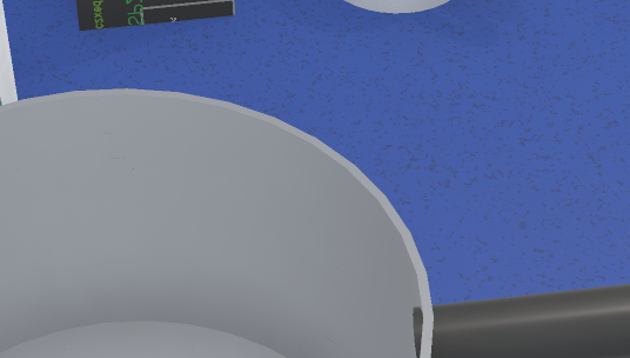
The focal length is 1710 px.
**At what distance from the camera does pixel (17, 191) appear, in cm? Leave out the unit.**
59.2

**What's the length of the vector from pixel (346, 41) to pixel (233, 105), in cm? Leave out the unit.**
21.2

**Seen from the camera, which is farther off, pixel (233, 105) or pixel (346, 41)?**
pixel (346, 41)

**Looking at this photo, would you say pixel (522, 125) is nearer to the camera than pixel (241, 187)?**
nope

